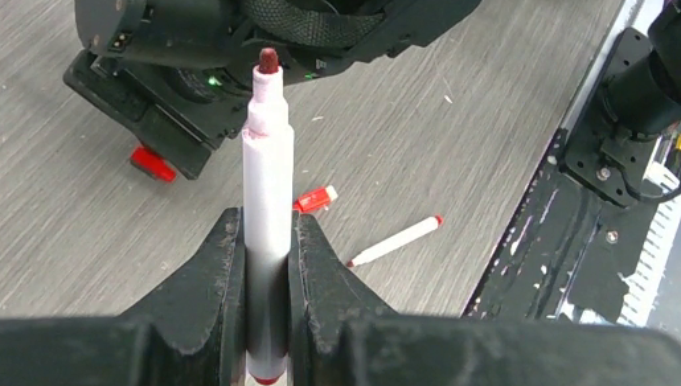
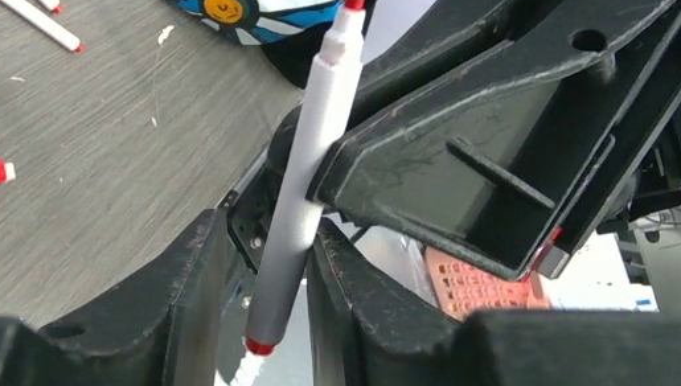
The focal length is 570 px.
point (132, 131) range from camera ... 42.6 cm
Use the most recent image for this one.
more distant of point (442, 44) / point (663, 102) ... Point (663, 102)
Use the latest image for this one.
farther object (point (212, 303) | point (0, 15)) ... Point (0, 15)
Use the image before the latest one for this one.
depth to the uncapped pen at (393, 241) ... 44.1 cm
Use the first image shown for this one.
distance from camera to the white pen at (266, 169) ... 10.2 cm
